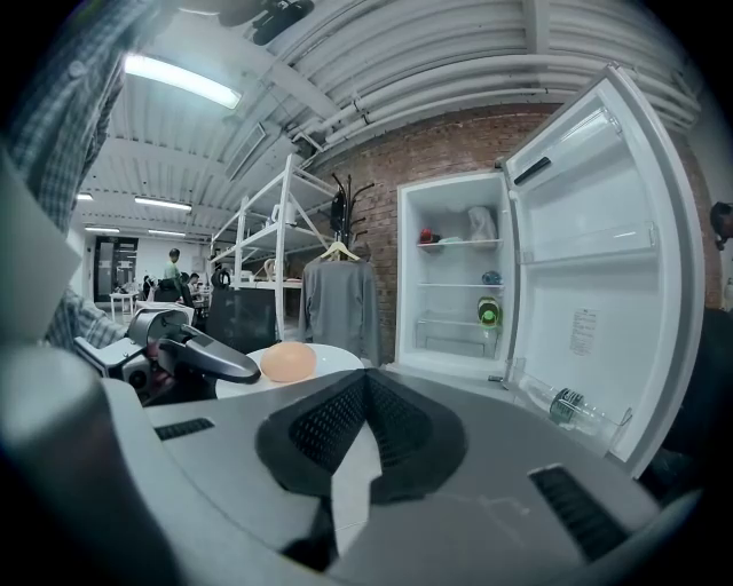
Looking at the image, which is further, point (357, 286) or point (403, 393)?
point (357, 286)

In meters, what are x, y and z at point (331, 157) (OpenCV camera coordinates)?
(-0.433, -1.592, 1.768)

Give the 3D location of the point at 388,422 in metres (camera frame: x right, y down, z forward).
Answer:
(0.011, 0.072, 0.080)

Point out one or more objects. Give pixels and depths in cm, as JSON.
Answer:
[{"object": "egg", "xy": [288, 362], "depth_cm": 15.5}, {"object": "green bottle", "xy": [489, 311], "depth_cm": 62.8}]

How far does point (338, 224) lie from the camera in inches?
42.50

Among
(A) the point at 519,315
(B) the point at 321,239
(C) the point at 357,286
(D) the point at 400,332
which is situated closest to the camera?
(A) the point at 519,315

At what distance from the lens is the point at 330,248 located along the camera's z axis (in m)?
1.034

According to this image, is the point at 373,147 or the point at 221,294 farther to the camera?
the point at 373,147

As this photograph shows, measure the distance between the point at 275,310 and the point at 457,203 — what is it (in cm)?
125.2

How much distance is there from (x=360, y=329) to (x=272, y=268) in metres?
0.843

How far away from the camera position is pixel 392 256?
138.0 centimetres

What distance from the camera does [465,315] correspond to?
0.972 meters

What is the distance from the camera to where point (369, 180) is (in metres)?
1.487

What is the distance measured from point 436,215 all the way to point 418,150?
812 millimetres

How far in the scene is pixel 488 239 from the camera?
740 millimetres

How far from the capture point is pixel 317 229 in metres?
1.850

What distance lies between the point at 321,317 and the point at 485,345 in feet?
2.855

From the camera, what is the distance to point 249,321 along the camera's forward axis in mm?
1069
